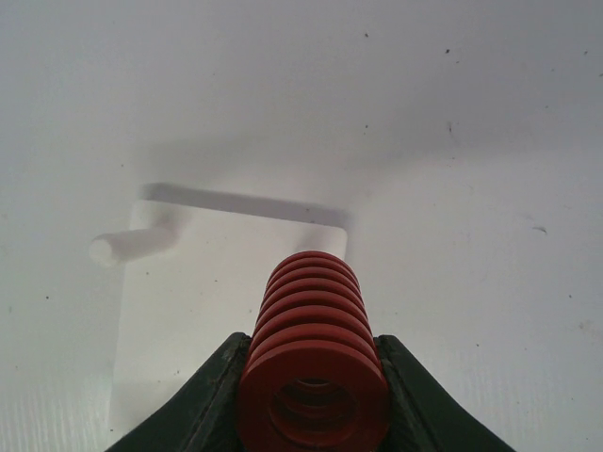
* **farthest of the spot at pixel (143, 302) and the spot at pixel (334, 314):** the spot at pixel (143, 302)
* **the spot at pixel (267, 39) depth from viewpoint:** 0.212 m
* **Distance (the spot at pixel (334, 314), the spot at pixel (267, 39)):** 0.183 m
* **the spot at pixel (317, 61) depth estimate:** 0.212 m
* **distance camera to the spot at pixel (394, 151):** 0.214 m
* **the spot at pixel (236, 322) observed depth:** 0.205 m
